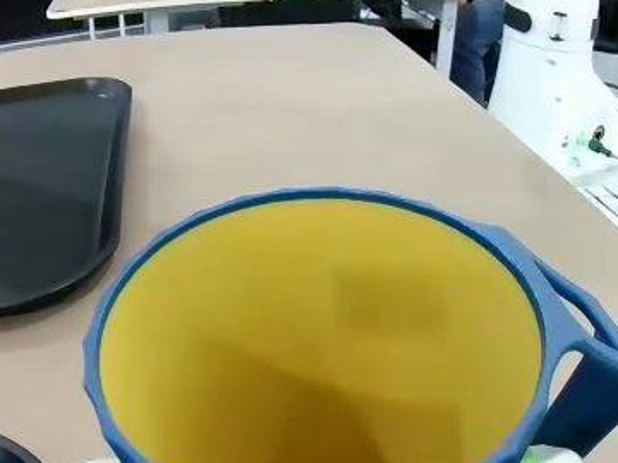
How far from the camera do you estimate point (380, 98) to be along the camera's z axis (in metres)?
0.536

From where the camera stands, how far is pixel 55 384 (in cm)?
24.1

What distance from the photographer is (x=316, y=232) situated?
0.129 metres

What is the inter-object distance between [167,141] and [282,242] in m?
0.346

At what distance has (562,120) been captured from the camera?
675 millimetres

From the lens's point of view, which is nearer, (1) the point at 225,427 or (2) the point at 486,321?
(2) the point at 486,321

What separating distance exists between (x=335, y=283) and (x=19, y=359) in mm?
185

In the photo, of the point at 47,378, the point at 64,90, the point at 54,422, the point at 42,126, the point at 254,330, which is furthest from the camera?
the point at 64,90

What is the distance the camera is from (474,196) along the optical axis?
15.10 inches

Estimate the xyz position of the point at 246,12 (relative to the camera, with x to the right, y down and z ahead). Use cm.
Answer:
(-17.9, -61.7, 167.7)

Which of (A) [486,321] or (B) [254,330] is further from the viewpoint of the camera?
(B) [254,330]

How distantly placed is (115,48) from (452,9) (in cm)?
135.5

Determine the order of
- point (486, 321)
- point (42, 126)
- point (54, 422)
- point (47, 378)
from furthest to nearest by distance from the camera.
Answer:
point (42, 126), point (47, 378), point (54, 422), point (486, 321)

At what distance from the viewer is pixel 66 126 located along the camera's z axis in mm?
477

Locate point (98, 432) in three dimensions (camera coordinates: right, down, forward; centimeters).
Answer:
(-8.0, 7.7, 22.0)

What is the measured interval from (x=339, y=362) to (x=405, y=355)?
17 millimetres

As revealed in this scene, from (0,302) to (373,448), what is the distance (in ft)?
0.664

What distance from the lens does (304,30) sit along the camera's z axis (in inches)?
29.46

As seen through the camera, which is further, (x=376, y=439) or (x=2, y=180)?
(x=2, y=180)

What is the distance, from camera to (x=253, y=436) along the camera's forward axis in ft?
0.485

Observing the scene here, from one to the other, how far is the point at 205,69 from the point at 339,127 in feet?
0.641

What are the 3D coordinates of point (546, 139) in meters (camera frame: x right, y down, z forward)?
(0.276, -0.107, 0.683)

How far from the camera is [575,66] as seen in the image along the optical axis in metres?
0.658
